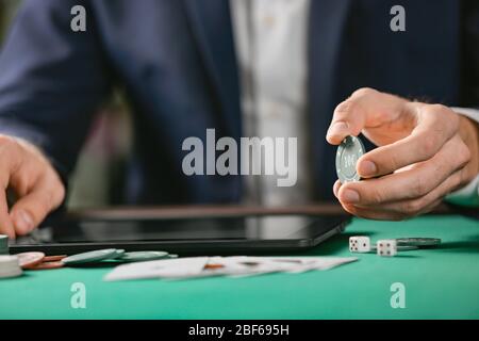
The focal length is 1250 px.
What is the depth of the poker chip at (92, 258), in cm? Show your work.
Edge pixels: (61, 262), (124, 251)
Physical size ≈ 5.0 cm
Size in pixels = √((124 − 61)² + (262 − 251)²) = 64 px
Distance = focal length × physical size / size in pixels = 1250 × 5.0 / 64 = 97.7 cm
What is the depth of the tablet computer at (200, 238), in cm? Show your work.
Edge pixels: (19, 238), (341, 231)
Physical size ≈ 27.9 cm
Size in pixels = √((341 − 19)² + (238 − 231)²) = 322 px
Distance = focal length × physical size / size in pixels = 1250 × 27.9 / 322 = 108.3 cm
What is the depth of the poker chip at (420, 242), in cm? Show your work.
Edge pixels: (396, 242), (441, 242)
Physical size ≈ 3.7 cm
Size in pixels = 441 − 396 = 45 px
Distance = focal length × physical size / size in pixels = 1250 × 3.7 / 45 = 102.8 cm
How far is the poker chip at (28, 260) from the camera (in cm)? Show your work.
Edge pixels: (18, 261), (45, 255)
Physical size ≈ 2.2 cm
Size in pixels = √((45 − 18)² + (261 − 255)²) = 28 px
Distance = focal length × physical size / size in pixels = 1250 × 2.2 / 28 = 98.2 cm
